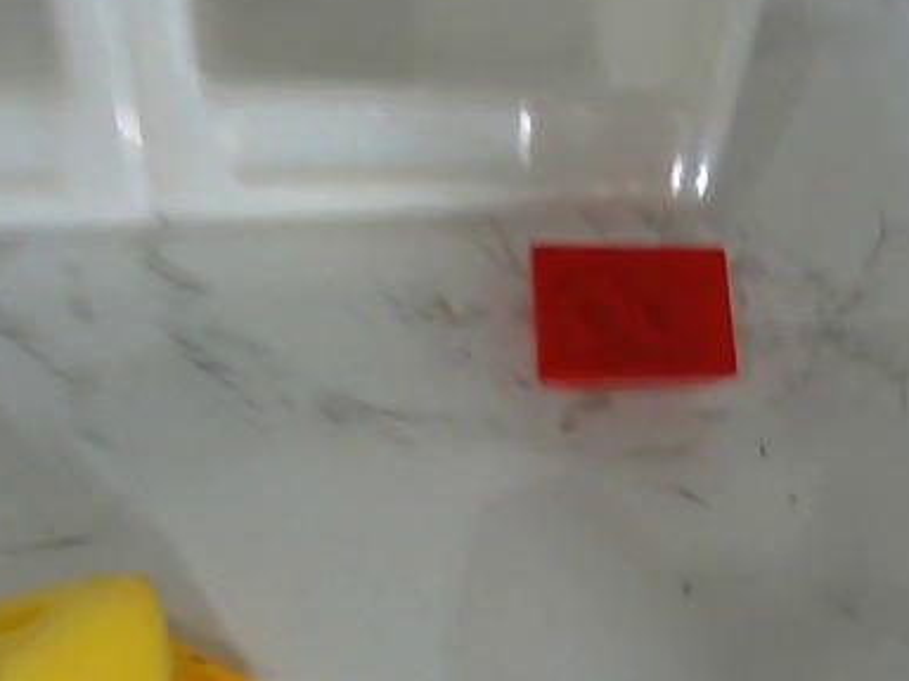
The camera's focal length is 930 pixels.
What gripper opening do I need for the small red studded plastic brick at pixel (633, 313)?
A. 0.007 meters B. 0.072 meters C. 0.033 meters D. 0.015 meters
C.
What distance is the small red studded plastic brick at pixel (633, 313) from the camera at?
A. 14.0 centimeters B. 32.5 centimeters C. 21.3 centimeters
C.
